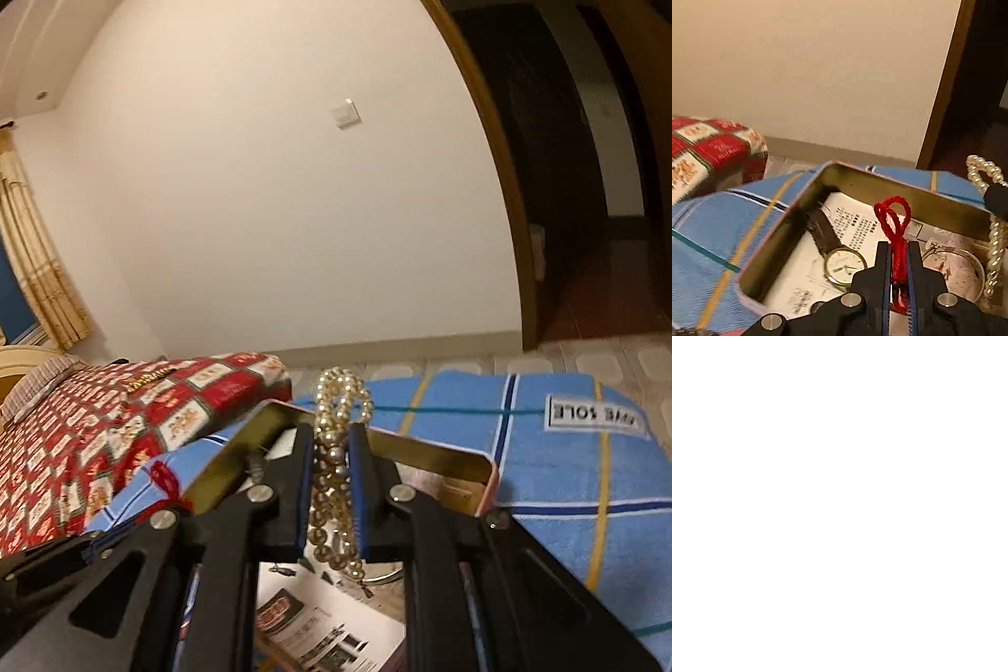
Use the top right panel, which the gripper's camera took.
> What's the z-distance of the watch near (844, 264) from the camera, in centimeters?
roughly 19.5 cm
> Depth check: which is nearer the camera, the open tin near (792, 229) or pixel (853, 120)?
the open tin near (792, 229)
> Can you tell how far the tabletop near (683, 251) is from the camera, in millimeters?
roughly 195 mm
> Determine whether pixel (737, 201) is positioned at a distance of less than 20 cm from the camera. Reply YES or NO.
NO
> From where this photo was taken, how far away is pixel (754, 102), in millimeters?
roughly 1341 mm
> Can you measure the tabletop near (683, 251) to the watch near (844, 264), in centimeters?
roughly 15.0 cm
